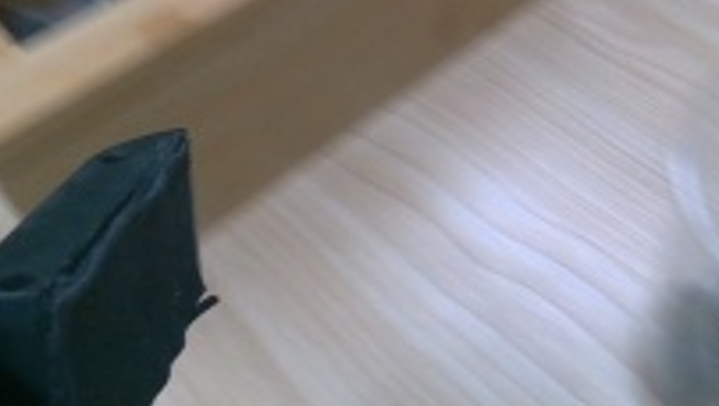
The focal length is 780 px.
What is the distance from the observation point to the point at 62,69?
19.9 cm

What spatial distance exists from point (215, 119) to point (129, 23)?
42 millimetres

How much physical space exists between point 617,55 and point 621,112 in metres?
0.030

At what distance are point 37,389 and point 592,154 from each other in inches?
9.46

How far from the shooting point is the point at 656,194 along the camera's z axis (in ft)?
0.872

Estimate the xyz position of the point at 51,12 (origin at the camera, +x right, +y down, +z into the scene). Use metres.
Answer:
(-0.101, -0.063, 0.258)

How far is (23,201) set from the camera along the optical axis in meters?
0.209

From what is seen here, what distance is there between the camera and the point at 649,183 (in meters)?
0.268

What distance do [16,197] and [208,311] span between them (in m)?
0.071

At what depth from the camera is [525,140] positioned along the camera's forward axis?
0.928ft

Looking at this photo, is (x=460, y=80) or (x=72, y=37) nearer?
(x=72, y=37)

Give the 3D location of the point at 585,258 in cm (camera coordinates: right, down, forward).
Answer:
(7.5, 1.8, 25.4)

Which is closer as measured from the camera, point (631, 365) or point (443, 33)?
point (631, 365)

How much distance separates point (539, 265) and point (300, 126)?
0.093 meters

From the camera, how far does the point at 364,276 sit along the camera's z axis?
25.8 centimetres

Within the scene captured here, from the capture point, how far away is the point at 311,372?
0.795ft

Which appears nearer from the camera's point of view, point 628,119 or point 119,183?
point 119,183

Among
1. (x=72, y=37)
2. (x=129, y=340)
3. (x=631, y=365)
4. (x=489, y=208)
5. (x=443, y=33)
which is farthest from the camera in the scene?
(x=443, y=33)

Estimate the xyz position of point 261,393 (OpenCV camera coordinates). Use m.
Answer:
(-0.028, 0.056, 0.240)

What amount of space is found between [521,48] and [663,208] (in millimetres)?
89

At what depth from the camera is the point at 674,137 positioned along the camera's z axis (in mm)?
279

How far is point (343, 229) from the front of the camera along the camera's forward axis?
0.268 meters

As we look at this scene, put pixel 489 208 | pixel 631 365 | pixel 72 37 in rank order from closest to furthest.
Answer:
pixel 72 37, pixel 631 365, pixel 489 208
